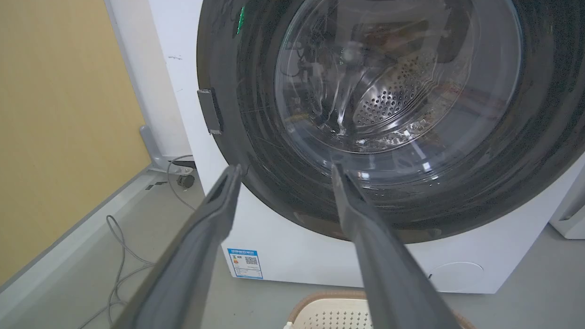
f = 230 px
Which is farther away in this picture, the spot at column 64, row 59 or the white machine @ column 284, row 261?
the spot at column 64, row 59

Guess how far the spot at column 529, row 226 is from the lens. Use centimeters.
38.0 cm

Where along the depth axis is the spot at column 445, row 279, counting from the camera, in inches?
18.9 in

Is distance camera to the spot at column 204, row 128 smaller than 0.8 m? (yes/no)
yes

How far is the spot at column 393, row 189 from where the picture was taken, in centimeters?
36.6 cm

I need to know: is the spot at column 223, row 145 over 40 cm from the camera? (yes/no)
no

